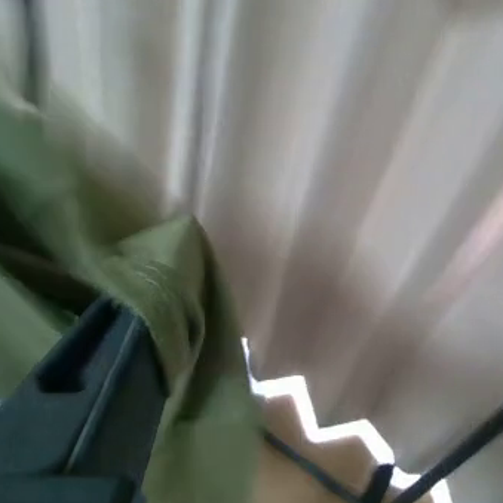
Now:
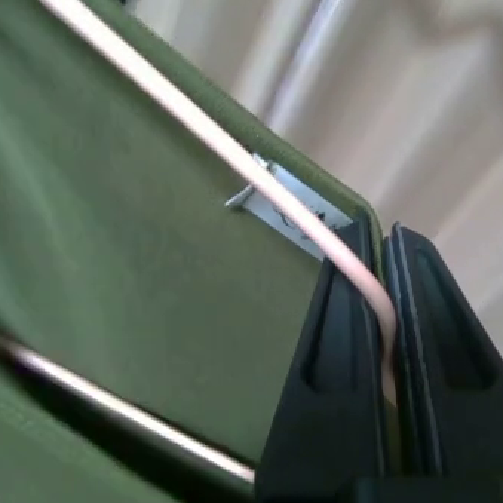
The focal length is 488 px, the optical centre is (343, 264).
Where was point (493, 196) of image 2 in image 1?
[431, 78]
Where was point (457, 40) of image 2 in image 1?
out of view
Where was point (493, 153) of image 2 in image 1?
[419, 31]
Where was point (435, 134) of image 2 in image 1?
[358, 27]
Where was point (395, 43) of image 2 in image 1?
out of view
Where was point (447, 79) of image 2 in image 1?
out of view
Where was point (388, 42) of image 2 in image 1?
out of view
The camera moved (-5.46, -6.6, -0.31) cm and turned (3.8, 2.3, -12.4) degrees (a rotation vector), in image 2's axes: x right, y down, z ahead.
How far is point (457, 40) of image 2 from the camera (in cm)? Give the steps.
Match in image 1: out of view, so can't triangulate
Depth ≈ 46.6 cm
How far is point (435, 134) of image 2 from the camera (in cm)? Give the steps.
Match in image 1: (358, 27)
Lens distortion: small
With the camera's turn undone = (358, 27) rotated by (-3.8, -2.3, 12.4) degrees = (384, 72)
Shift in y = 72 - 134 = -62 px
Pixels from centre = 72 - 264 = -192 px
Depth = (focal length · move down - pixels from centre · move ahead) / shift = (488 · (-6.6) - (-192) · (-0.31)) / (-62) = (-3220.8 - 59.52) / (-62) = -3280.32 / (-62) = 52.9 cm
